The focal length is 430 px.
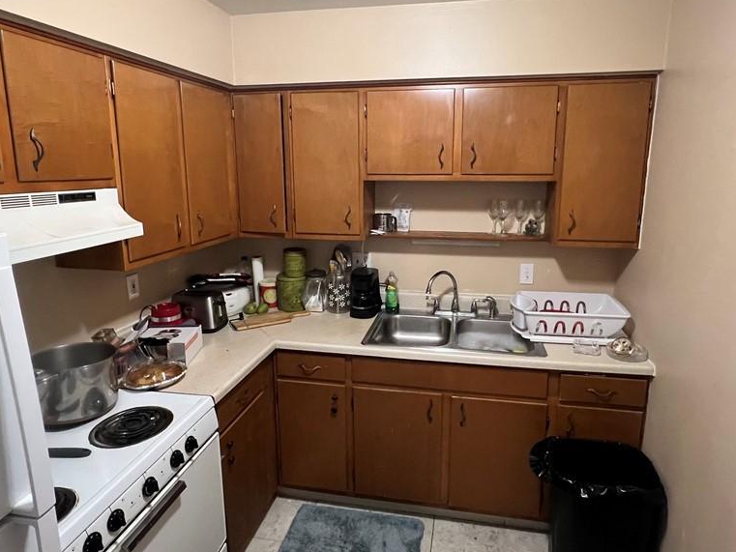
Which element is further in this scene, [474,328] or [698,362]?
[474,328]

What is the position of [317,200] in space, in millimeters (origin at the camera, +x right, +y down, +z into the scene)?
(-268, -412, 2304)

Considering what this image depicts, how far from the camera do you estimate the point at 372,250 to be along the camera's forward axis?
2619 millimetres

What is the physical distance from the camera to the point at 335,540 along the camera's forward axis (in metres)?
2.13

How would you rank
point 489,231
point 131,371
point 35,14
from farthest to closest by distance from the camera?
point 489,231, point 131,371, point 35,14

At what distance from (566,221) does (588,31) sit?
864 mm

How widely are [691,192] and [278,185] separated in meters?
1.88

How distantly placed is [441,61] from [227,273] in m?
1.78

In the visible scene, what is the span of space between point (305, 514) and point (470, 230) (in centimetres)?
175

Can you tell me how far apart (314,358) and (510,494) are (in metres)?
1.14

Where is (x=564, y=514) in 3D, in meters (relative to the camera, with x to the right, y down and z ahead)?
(0.78, 0.94, 1.74)

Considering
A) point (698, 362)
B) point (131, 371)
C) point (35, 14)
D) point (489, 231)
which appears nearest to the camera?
point (35, 14)

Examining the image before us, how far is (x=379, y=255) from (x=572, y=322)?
1127 millimetres

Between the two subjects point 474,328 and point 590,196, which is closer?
point 590,196

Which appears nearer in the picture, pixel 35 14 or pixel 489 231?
pixel 35 14

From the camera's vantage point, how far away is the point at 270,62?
2.17 metres

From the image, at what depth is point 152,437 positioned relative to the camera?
1.37m

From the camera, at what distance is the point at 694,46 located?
153cm

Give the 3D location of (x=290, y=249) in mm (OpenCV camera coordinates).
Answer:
(-466, -166, 2627)

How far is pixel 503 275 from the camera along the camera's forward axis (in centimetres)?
246

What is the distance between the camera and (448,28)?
1.96 meters

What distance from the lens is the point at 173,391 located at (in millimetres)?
1675

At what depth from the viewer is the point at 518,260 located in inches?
95.3
